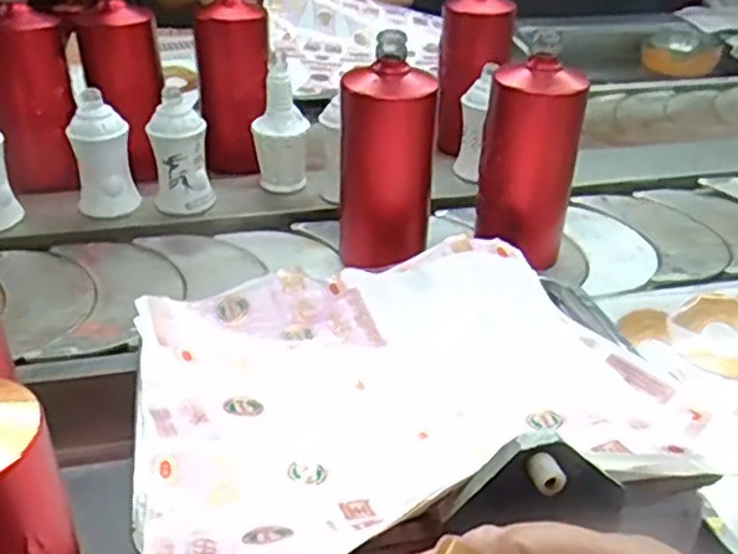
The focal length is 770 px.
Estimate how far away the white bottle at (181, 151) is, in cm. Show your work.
Edge pixels: (170, 85), (186, 216)
Real size ≈ 13.4 cm
Apparent size = √((186 − 170)² + (216 − 85)²) = 132 px
Depth = focal length × real size ÷ apparent size = 770 × 13.4 ÷ 132 = 78.2 cm
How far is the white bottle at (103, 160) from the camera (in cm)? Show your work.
Edge pixels: (91, 87), (113, 218)
Real size ≈ 13.3 cm
Apparent size = √((113 − 91)² + (218 − 87)²) = 133 px
Depth = focal length × real size ÷ apparent size = 770 × 13.3 ÷ 133 = 77.0 cm
